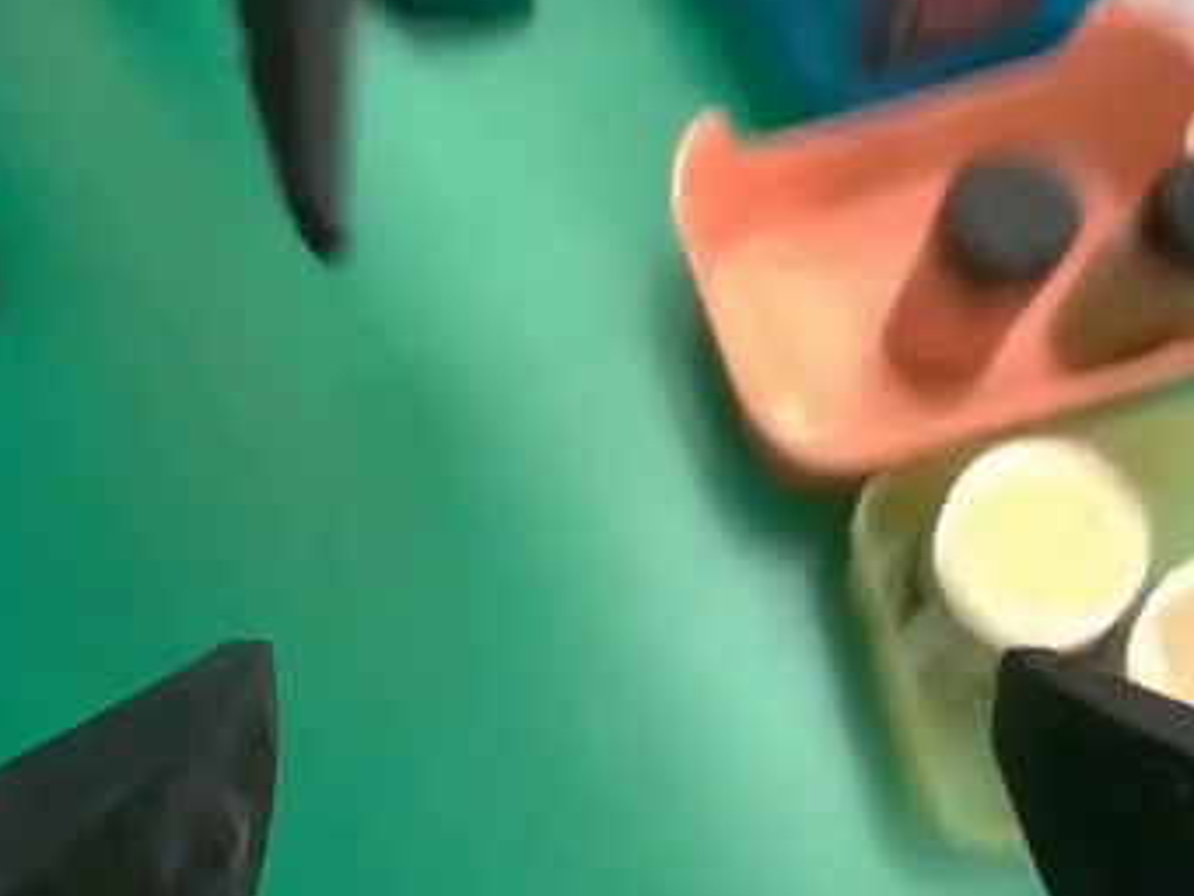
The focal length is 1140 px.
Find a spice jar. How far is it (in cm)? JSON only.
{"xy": [1003, 232], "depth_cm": 37.0}
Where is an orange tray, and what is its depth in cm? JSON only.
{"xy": [800, 208], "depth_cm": 47.9}
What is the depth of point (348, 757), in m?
0.44
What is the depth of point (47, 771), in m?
0.07
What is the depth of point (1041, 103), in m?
0.46
